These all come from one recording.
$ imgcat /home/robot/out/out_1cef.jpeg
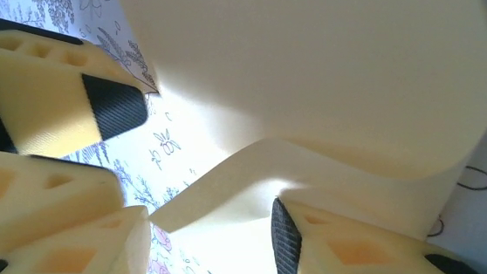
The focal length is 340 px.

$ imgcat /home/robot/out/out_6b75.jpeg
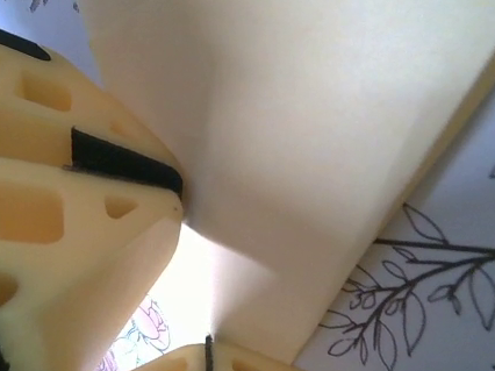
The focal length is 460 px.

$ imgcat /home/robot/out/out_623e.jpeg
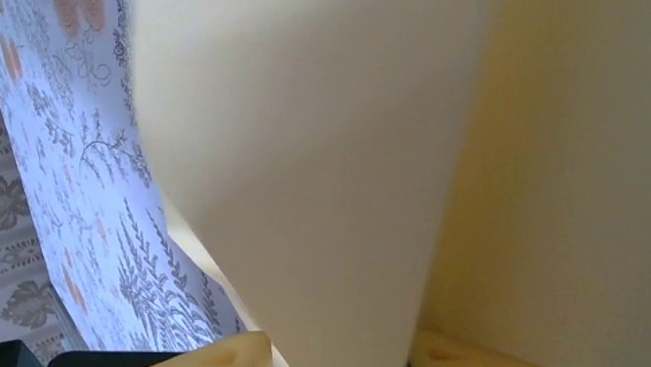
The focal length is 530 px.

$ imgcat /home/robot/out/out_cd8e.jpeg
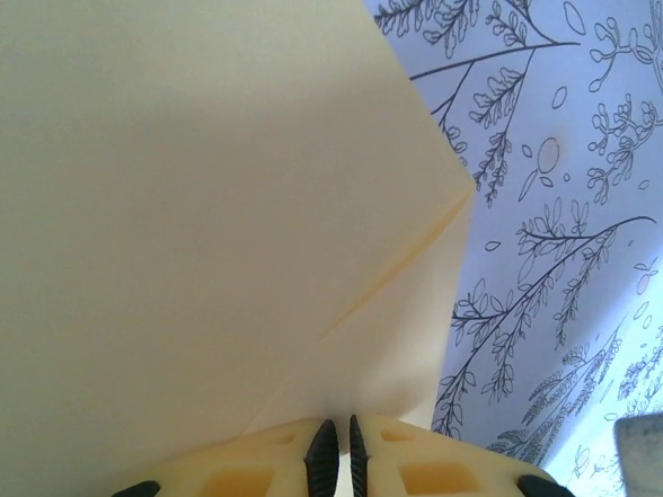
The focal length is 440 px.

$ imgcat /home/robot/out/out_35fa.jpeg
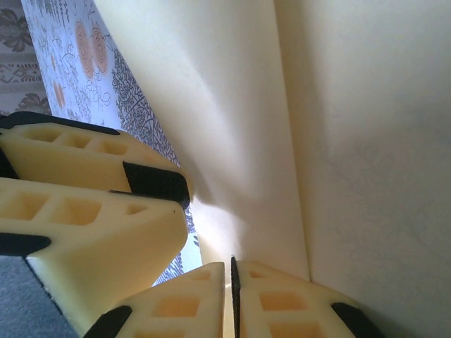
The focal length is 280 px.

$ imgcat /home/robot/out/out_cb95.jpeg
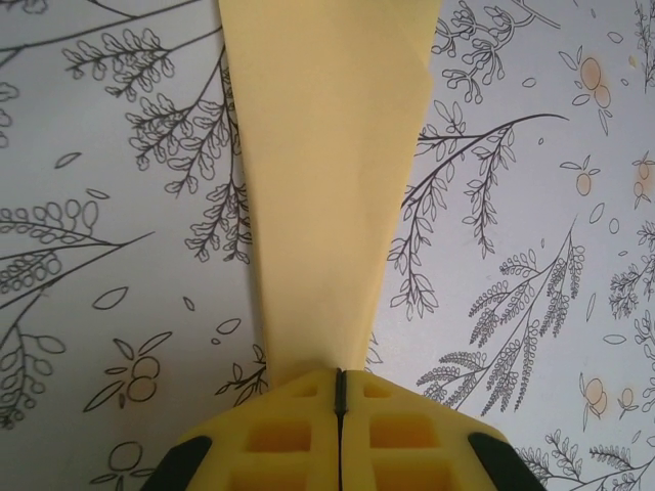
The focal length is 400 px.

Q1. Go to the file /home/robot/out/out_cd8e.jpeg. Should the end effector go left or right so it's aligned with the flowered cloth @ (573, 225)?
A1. right

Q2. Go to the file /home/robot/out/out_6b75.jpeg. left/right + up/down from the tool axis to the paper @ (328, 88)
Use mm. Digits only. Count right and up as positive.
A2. 13, 60

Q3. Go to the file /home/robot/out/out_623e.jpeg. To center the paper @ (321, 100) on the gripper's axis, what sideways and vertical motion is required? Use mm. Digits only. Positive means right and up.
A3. -2, 40

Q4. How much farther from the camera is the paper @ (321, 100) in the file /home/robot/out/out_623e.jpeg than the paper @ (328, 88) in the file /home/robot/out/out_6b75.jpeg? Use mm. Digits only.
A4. 42

